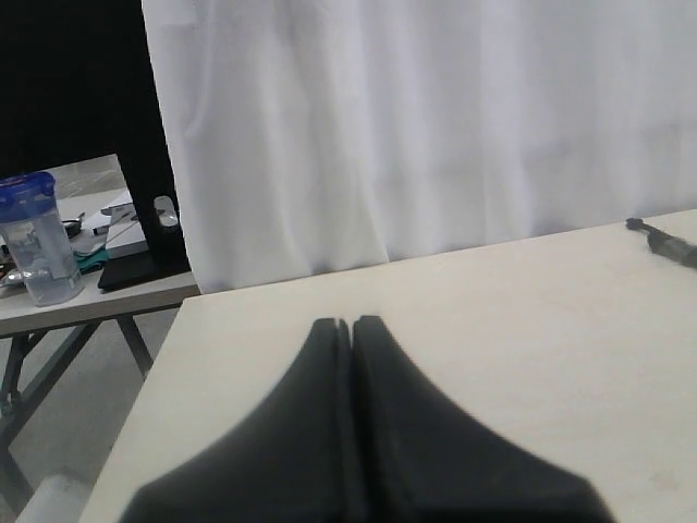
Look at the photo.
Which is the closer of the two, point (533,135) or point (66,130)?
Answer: Point (533,135)
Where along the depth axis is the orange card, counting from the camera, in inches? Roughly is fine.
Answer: Not visible
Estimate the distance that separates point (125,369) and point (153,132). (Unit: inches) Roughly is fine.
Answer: 44 inches
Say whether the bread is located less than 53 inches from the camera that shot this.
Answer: Not in view
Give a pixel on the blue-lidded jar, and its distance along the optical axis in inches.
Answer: (38,241), 31 inches
